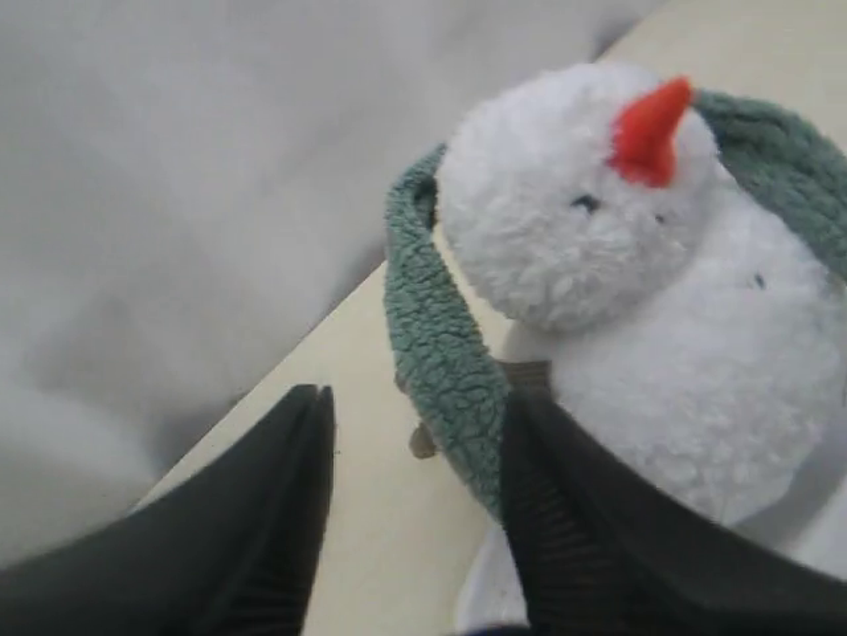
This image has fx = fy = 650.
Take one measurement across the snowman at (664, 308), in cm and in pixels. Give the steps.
Actual size: about 21.2 cm
Opposite edges: (502, 95), (821, 513)
Apparent size = sqrt((821 - 502)^2 + (513 - 95)^2) = 526 px
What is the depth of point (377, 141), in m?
0.540
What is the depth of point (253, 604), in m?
0.072
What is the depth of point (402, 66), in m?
0.536
